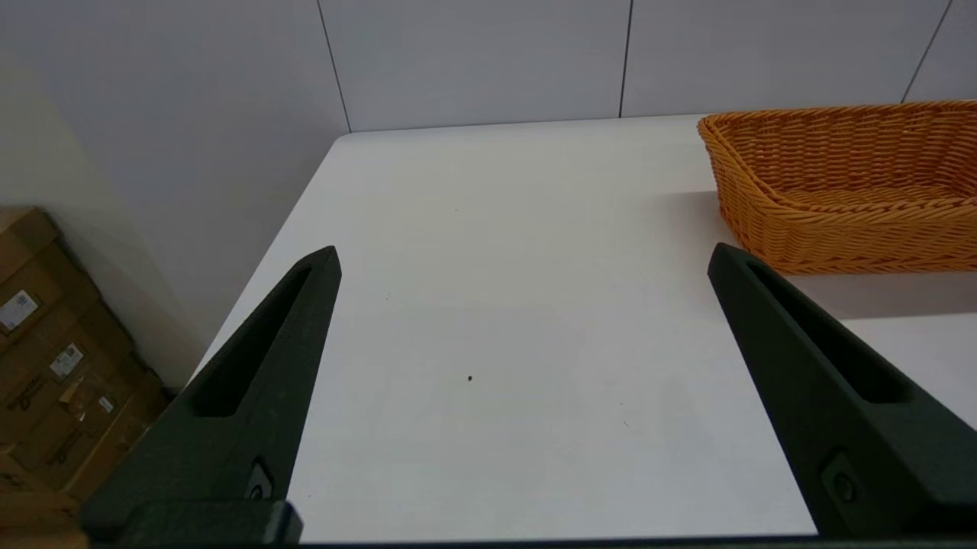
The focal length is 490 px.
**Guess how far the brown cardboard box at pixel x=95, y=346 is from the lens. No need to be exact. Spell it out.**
Eight hundred ninety-eight millimetres

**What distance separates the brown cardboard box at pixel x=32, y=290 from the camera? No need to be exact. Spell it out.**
Seven hundred seventy-six millimetres

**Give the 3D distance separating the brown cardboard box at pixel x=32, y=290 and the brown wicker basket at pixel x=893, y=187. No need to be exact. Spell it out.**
One thousand one hundred ninety-one millimetres

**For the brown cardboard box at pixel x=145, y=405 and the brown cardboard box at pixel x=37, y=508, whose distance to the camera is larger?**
The brown cardboard box at pixel x=145, y=405

